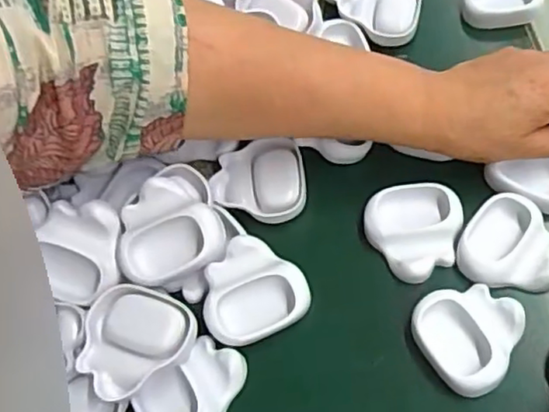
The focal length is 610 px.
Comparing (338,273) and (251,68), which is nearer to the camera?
(251,68)

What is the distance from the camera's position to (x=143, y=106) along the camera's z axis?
34.9 centimetres

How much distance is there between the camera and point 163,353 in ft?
1.175

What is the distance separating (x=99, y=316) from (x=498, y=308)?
235 millimetres

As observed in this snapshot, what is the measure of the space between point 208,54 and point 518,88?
180mm

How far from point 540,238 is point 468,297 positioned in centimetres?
6.0

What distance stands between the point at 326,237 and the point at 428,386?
11.7 cm

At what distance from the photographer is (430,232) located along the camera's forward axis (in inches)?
14.69

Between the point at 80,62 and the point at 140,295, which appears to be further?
the point at 140,295

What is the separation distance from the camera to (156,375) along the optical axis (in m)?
0.366

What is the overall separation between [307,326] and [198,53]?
0.172 metres

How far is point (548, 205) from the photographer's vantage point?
37.0cm

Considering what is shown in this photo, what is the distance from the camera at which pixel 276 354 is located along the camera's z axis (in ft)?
1.222

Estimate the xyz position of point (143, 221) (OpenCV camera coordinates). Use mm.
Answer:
(-77, 10, 388)

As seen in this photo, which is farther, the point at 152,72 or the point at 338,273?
the point at 338,273

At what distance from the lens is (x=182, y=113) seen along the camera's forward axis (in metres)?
0.363

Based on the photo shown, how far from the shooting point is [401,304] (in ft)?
1.216

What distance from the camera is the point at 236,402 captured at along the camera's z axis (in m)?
0.358

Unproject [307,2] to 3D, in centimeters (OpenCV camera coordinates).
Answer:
(2.4, -14.7, 44.8)

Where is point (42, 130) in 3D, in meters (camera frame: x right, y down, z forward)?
(-0.120, -0.039, 0.348)

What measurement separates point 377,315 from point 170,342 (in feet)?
0.398
